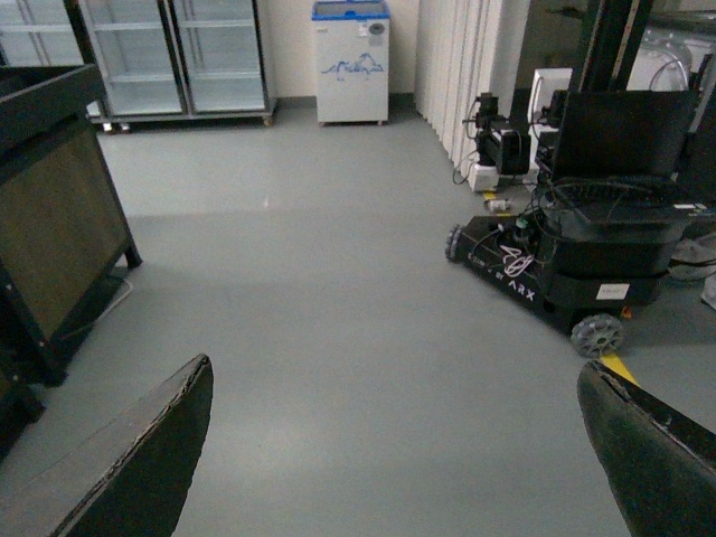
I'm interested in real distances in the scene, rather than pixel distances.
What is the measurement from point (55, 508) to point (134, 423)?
0.02 meters

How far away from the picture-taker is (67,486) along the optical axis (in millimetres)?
63

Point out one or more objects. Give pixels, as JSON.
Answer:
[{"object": "small freezer", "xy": [350, 62]}, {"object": "dark wooden stand", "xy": [52, 213]}]

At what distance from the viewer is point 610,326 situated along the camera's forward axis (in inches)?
45.01

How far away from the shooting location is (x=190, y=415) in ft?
0.29

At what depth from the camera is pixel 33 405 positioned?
1.05 metres

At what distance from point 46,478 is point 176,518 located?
0.03 meters

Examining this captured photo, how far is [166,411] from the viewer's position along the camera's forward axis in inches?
3.11

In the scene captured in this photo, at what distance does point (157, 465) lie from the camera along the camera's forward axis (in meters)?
0.08

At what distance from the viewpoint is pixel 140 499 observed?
7.3 centimetres

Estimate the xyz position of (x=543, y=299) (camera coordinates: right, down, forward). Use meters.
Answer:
(0.531, 0.073, 1.278)

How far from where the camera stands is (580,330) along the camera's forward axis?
1.17 meters

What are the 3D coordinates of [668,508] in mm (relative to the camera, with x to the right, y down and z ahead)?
(53, 40, 75)

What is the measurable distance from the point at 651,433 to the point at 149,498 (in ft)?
0.29

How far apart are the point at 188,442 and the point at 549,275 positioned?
1.18m
